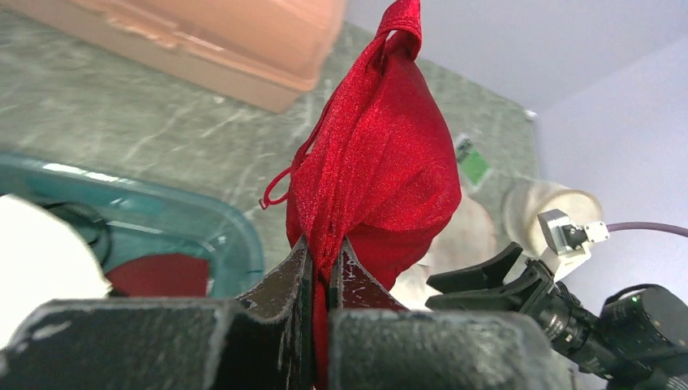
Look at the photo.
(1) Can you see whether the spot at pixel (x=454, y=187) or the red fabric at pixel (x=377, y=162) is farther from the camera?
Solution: the spot at pixel (x=454, y=187)
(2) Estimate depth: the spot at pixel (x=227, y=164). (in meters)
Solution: 0.507 m
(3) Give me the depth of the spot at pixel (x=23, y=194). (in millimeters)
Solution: 334 mm
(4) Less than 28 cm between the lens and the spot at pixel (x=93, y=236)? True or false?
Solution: false
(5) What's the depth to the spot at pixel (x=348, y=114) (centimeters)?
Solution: 13.4 cm
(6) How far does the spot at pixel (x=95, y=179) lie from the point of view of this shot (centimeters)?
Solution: 34.6 cm
